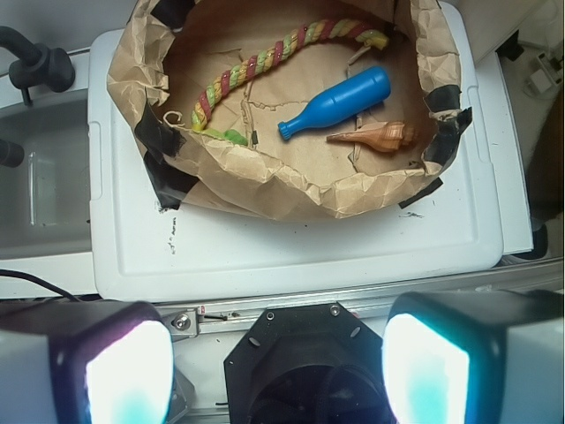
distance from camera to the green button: not visible
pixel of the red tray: not visible
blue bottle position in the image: (x=335, y=103)
